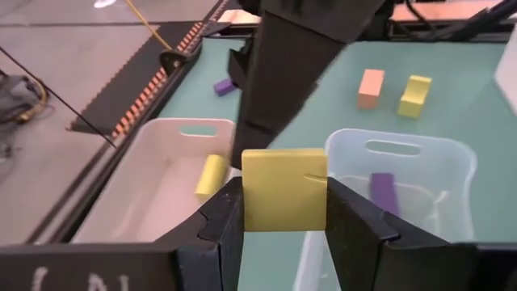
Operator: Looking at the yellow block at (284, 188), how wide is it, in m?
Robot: 0.030 metres
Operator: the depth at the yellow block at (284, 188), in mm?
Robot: 93 millimetres
